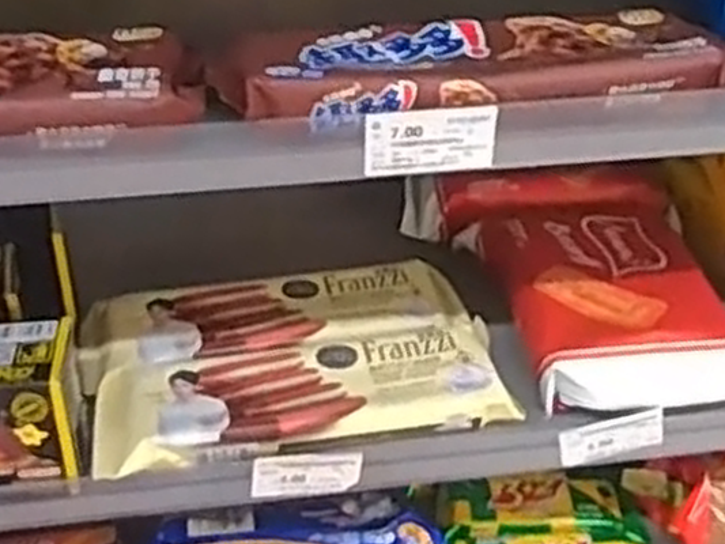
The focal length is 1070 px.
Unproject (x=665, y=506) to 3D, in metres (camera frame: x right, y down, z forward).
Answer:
(0.197, 0.153, 0.690)

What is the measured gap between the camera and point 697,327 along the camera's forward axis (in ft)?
1.778

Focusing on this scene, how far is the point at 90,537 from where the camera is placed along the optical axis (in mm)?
638

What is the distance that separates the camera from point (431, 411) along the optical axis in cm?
52.8

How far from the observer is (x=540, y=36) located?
1.511ft

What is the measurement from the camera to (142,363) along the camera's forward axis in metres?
0.553

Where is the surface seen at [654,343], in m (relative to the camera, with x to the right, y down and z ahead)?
(0.147, 0.036, 0.535)

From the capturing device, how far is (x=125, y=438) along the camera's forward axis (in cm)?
50.2

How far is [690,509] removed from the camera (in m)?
0.633

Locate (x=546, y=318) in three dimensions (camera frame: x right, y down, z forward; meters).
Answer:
(0.094, 0.025, 0.546)

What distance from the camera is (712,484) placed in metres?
0.636

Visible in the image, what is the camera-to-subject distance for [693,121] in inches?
17.74
